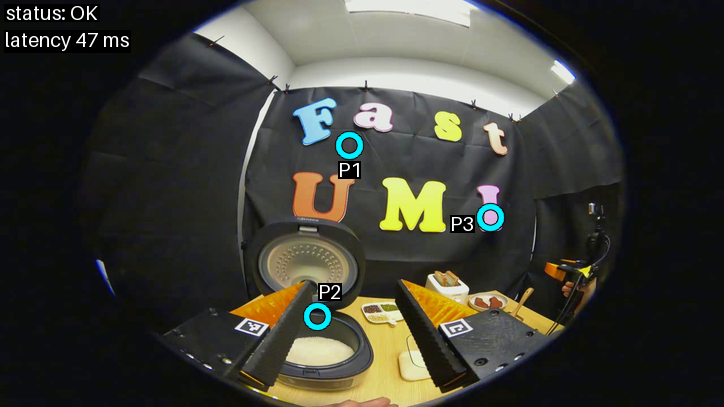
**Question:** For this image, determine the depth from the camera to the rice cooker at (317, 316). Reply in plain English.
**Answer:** The rice cooker at (317, 316) sits 12 inches from the camera.

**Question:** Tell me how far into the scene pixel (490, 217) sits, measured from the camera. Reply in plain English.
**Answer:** The photo places pixel (490, 217) at a depth of 30 inches.

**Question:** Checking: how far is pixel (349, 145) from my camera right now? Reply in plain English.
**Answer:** The scene depth at pixel (349, 145) is 34 inches.

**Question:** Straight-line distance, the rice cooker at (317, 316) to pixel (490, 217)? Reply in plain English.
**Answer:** The estimated distance from pixel (490, 217) to the rice cooker at (317, 316) is 36 inches.

